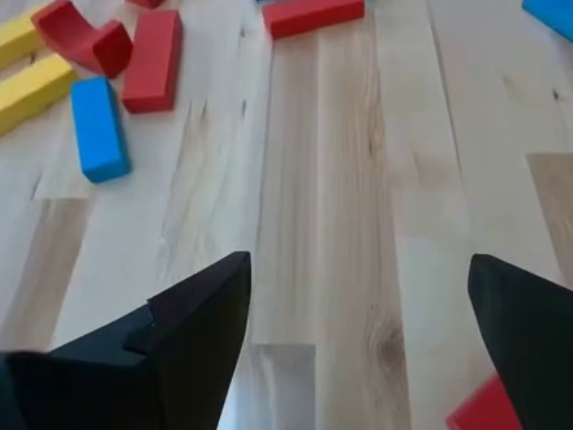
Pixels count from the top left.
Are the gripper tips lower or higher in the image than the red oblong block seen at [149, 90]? lower
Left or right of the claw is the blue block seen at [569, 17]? right
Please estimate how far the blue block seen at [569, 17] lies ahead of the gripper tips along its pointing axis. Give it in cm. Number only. 24.2
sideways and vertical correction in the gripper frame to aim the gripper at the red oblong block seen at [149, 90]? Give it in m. left: 0.126, then up: 0.028
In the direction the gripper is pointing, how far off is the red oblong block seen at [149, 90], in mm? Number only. 186
